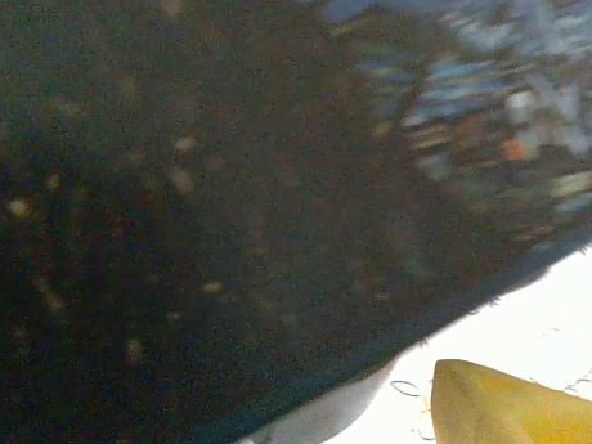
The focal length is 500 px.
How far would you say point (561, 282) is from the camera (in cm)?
17.7

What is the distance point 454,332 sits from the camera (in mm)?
149

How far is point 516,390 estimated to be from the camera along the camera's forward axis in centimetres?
7.7

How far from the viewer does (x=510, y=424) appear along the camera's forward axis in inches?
2.67

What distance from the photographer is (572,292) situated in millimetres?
179

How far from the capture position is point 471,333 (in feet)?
0.498

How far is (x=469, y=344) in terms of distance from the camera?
0.494 feet
